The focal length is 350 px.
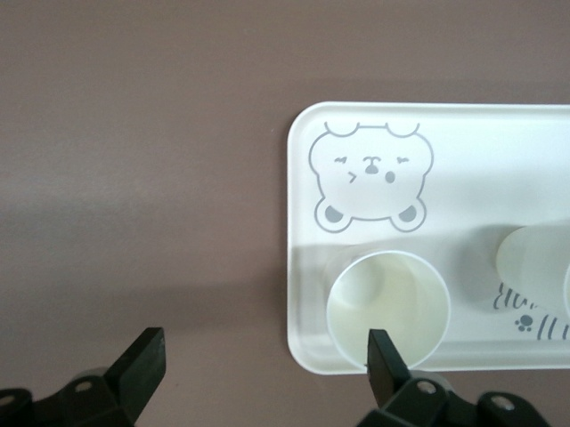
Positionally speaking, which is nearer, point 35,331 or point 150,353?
point 150,353

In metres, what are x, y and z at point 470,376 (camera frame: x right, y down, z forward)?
(0.161, 0.141, 0.302)

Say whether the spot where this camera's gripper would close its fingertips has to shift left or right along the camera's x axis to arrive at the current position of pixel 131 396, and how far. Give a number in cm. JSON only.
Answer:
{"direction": "left", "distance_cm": 4.5}

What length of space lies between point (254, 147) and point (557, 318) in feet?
0.99

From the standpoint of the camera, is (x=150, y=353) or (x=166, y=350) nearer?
(x=150, y=353)

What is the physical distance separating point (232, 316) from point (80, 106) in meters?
0.21

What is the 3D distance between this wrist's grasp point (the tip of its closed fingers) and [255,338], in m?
0.14

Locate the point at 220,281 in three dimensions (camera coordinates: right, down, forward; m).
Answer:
(-0.056, 0.053, 0.287)

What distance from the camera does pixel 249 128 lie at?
0.28 meters

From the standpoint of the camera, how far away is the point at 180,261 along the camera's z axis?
285 mm

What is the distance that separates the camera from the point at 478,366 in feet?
0.96

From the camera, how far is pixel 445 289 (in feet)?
0.78

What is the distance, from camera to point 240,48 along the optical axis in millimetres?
274

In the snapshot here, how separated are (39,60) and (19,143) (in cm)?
6.7

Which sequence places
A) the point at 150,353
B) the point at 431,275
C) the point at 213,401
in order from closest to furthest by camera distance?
the point at 150,353 < the point at 431,275 < the point at 213,401

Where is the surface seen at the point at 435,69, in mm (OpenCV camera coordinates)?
(121, -121, 281)

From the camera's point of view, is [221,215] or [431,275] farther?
[221,215]

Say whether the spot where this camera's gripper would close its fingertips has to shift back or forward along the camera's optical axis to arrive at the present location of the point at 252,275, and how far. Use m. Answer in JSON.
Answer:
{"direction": "forward", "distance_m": 0.124}

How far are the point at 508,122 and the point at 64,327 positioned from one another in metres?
0.41

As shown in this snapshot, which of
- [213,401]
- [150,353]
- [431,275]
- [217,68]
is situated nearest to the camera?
[150,353]

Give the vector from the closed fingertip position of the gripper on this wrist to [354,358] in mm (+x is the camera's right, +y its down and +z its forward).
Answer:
(54, 30, 60)

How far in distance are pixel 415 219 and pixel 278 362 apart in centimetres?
16.8

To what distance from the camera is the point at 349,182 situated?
0.929ft

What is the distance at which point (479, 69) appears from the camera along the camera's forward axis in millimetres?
283

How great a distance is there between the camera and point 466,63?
0.28 metres

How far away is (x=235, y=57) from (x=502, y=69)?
0.722 feet

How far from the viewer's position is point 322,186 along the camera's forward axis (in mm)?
282
